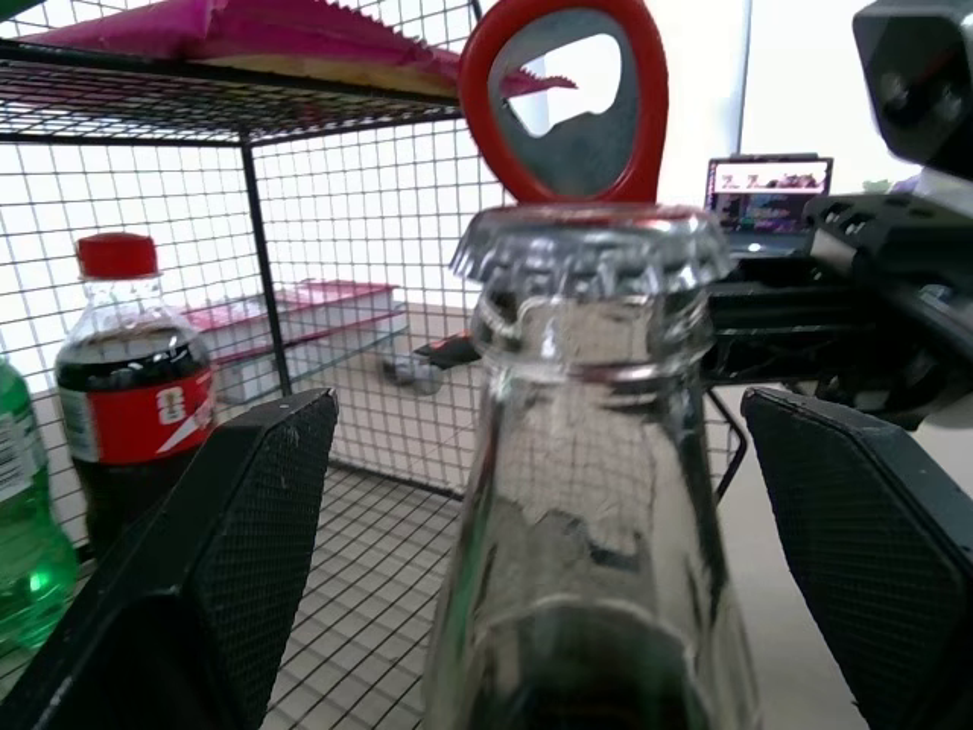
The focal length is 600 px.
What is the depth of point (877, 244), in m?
0.131
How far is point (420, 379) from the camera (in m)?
0.527
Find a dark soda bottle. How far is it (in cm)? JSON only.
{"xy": [133, 373], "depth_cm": 25.5}
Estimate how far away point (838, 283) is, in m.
0.146
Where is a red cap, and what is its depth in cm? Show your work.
Position in the image: (107, 254)
Edge pixels: (117, 233), (117, 279)
Apparent size = 279 - 233 = 46 px
Real size: about 2.0 cm
Distance from the camera = focal length * real size / apparent size = 600 * 2.0 / 46 = 26.1 cm
